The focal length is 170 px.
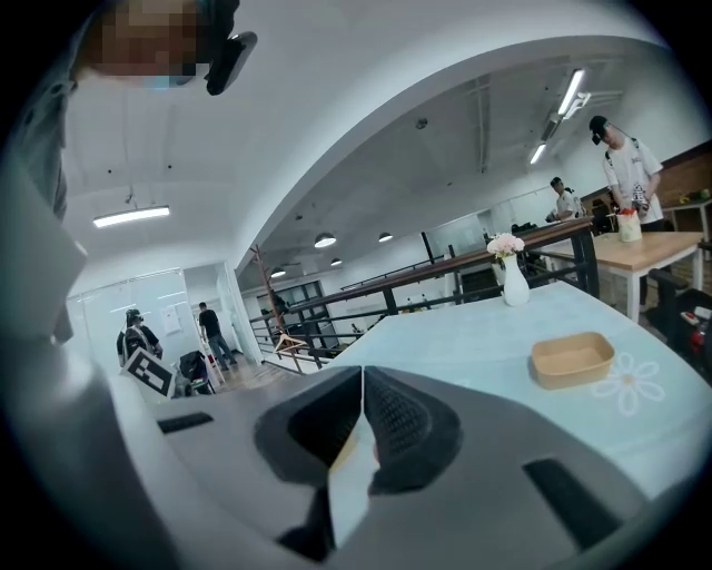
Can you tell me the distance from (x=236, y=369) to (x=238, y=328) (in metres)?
0.936

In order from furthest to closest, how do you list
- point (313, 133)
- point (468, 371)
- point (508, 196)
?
point (508, 196)
point (313, 133)
point (468, 371)

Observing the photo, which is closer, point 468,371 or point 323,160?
point 468,371

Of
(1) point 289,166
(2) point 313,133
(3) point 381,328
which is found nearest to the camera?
(3) point 381,328

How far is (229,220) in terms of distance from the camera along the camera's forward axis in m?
3.039

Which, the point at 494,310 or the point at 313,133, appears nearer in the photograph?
the point at 494,310

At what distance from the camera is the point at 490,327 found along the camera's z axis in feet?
1.570

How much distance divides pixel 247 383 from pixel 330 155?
336.5 cm

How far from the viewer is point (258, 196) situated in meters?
2.013

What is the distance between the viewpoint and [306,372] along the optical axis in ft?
6.702

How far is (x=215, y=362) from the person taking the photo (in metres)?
2.492

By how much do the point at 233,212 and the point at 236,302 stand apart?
1.888 meters

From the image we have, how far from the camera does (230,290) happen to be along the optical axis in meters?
2.985

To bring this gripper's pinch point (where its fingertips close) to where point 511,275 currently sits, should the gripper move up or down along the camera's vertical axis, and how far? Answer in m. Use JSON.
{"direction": "up", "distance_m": 0.082}

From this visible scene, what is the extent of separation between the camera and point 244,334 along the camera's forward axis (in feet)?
10.069

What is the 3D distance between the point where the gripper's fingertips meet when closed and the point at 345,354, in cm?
64.6

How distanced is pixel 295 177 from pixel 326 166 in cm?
36.2

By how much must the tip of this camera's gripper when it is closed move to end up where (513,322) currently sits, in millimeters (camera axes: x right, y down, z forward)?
(507, 77, 330)

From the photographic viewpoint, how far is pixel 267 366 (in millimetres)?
2808

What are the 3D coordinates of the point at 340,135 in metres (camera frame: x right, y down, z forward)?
(-0.167, -1.152, 1.054)

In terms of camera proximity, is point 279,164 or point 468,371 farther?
point 279,164

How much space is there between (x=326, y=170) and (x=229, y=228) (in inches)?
122.29

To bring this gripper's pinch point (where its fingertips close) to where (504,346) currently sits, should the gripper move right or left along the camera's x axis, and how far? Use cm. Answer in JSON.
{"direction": "right", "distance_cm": 39.0}

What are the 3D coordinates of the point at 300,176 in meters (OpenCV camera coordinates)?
(-0.586, -1.018, 1.394)

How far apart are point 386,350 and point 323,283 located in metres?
5.732

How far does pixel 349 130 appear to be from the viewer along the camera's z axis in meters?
1.004

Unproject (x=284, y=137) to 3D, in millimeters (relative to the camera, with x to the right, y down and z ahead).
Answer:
(-907, -1690, 1480)
